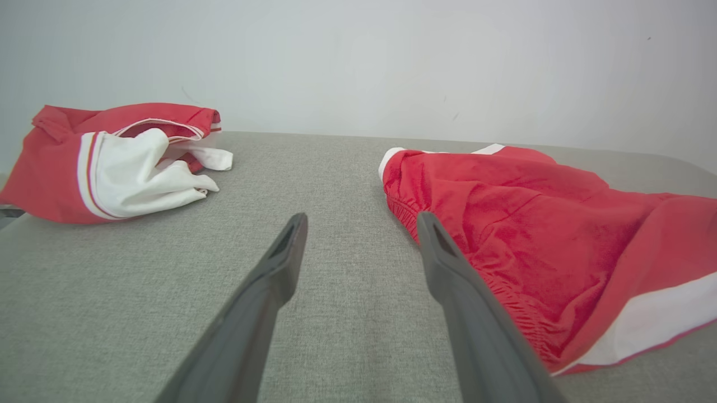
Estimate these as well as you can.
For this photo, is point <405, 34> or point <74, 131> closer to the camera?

point <74, 131>

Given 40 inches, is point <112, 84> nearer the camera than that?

yes

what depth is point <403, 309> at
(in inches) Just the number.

7.7

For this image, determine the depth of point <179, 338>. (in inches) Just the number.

6.9

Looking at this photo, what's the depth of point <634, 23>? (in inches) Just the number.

20.5

